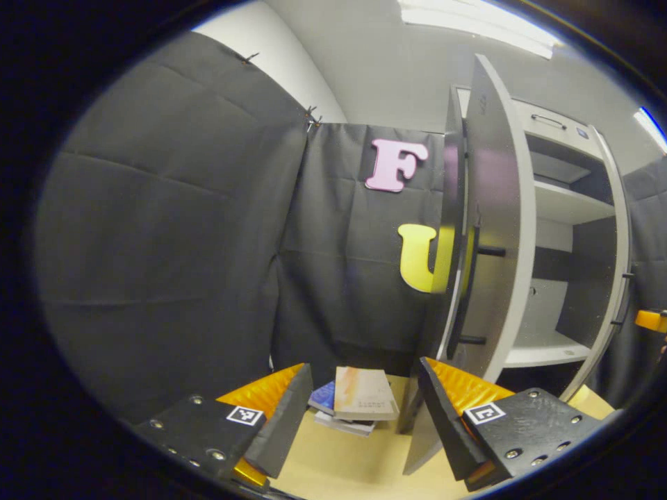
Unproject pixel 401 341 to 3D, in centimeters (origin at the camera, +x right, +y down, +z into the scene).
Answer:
(29.4, 46.5, 88.1)

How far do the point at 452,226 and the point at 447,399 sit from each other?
0.44m

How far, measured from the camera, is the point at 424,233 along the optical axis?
2.799 ft

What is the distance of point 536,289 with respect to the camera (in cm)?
48.1

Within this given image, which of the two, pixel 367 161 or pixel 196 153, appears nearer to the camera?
pixel 196 153

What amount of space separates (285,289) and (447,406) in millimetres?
1033

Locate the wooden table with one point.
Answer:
[344, 464]

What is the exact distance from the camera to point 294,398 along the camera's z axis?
9.5 centimetres

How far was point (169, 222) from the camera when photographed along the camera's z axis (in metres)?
0.52

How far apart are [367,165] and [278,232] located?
1.765ft

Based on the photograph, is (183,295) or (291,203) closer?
(183,295)

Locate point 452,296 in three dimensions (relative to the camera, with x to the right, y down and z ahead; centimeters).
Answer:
(24.0, 10.8, 39.5)

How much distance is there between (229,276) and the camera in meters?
0.77

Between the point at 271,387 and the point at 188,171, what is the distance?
704mm

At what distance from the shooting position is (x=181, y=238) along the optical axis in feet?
1.87

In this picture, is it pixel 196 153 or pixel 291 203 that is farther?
pixel 291 203

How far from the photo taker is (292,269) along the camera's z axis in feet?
3.38

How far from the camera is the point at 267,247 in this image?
94.3 cm
